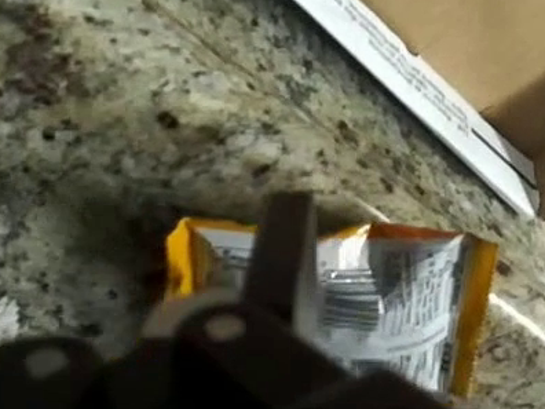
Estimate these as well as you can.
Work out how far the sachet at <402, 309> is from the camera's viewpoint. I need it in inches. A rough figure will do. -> The depth of the sachet at <402, 309> is 13 in.
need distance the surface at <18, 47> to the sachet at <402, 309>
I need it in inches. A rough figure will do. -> A straight line from the surface at <18, 47> to the sachet at <402, 309> would be 6 in long.
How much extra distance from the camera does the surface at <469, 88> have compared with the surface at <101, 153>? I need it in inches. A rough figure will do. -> The depth of the surface at <469, 88> minus the depth of the surface at <101, 153> comes out to 5 in.
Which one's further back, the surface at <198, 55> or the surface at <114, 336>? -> Of the surface at <198, 55> and the surface at <114, 336>, the camera is farther from the surface at <114, 336>.
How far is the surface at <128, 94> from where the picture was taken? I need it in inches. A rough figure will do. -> From the lens, the surface at <128, 94> is about 12 in away.
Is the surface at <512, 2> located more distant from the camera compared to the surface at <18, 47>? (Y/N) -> Y.
